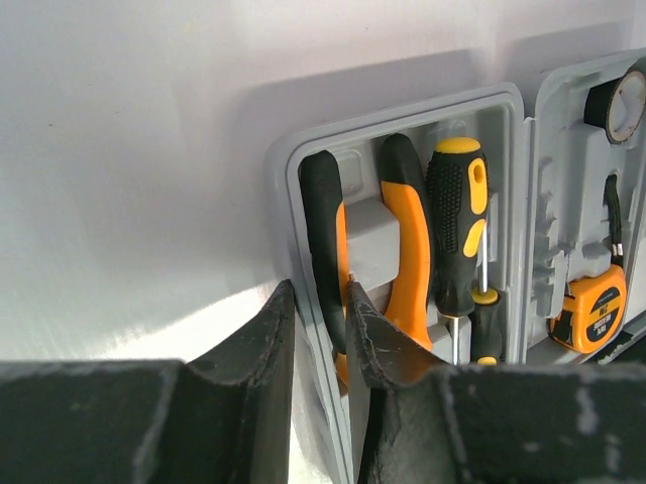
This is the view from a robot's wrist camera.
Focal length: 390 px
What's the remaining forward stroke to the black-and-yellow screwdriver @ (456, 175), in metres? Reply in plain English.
The gripper's remaining advance to be level with the black-and-yellow screwdriver @ (456, 175) is 0.036 metres.
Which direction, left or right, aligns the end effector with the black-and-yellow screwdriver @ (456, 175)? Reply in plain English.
In this image, the black-and-yellow screwdriver @ (456, 175) sits on the gripper's right.
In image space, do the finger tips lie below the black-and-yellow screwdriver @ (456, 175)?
Yes.
